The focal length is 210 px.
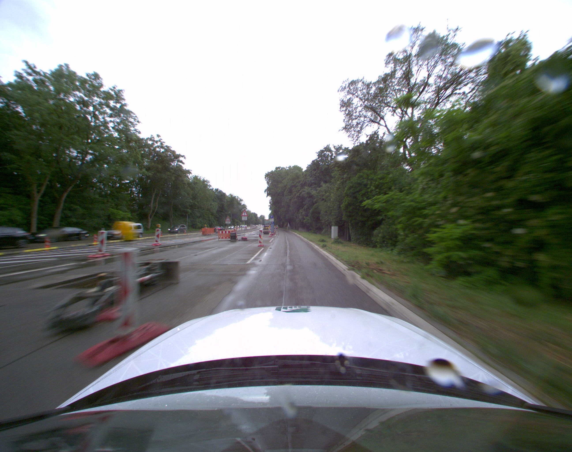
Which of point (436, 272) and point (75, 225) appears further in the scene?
point (75, 225)

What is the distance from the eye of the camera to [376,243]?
13002 mm

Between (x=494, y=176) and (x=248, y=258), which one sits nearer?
(x=494, y=176)

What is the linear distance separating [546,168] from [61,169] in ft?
137

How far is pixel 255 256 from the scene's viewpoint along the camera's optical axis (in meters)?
10.7

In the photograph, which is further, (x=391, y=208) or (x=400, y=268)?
(x=391, y=208)

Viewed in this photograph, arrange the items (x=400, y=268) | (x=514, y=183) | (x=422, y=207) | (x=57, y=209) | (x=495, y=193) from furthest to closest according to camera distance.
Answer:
(x=57, y=209) → (x=422, y=207) → (x=400, y=268) → (x=495, y=193) → (x=514, y=183)

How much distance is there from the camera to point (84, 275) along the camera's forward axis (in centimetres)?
672

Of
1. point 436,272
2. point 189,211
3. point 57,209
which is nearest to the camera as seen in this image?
point 436,272

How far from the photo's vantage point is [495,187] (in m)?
5.13

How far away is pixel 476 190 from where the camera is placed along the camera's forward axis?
5.35 m

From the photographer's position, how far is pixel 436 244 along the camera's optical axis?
546 centimetres

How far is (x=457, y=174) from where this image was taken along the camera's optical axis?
6699 millimetres

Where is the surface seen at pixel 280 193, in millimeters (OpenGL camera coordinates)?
(-3466, 11341, -77584)

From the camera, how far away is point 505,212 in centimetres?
456

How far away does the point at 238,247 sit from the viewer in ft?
50.6

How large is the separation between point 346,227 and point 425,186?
40.5 feet

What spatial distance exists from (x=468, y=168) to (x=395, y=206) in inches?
88.8

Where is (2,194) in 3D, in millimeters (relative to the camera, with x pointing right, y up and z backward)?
(-27437, 2801, -20438)

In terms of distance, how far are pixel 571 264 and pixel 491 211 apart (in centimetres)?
197

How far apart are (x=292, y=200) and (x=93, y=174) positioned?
1653 inches

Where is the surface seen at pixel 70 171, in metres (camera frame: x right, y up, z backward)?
(-24.80, 5.89, -24.15)

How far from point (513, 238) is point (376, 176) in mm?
9673
